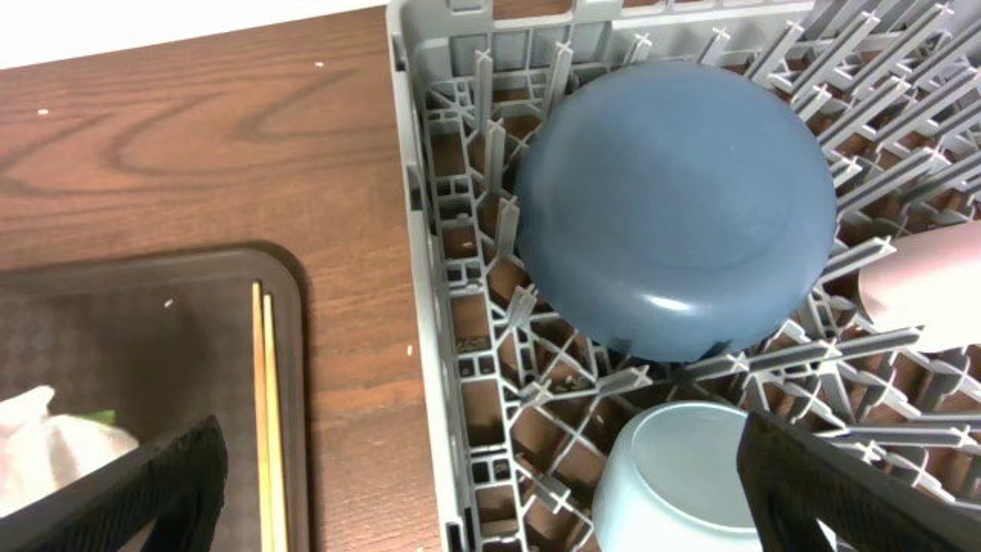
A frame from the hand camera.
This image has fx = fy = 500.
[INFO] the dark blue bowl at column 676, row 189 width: 18 centimeters.
